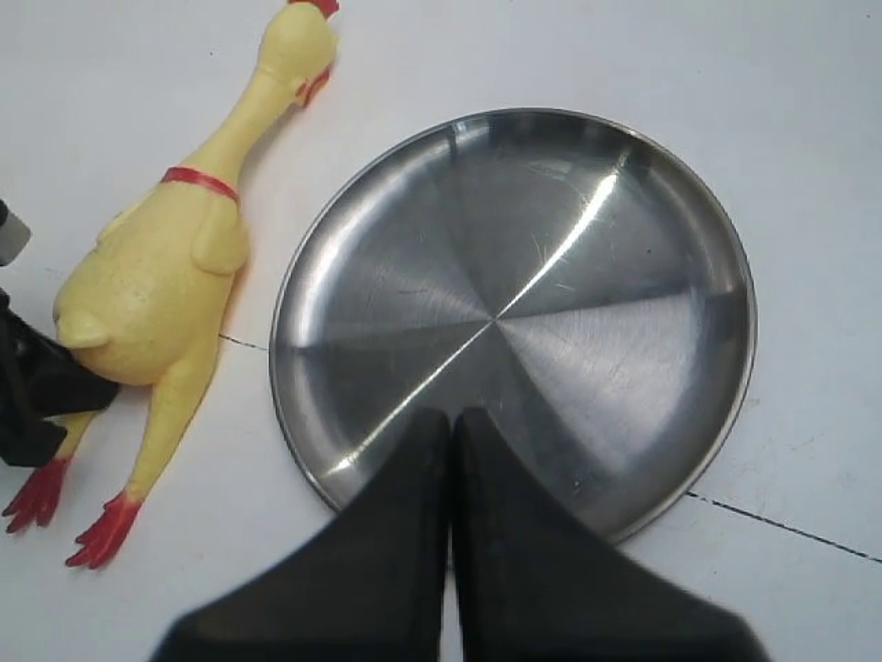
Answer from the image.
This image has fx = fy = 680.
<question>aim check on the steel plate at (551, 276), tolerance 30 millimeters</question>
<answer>No.</answer>
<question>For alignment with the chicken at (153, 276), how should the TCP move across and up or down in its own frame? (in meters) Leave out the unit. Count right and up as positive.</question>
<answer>[-0.158, -0.044]</answer>
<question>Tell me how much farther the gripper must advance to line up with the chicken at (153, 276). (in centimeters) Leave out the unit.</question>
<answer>26.2</answer>
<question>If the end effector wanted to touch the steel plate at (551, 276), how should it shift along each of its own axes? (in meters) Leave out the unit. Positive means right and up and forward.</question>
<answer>[0.066, -0.048, 0.270]</answer>
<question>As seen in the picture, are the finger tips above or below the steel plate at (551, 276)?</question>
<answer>Below.</answer>
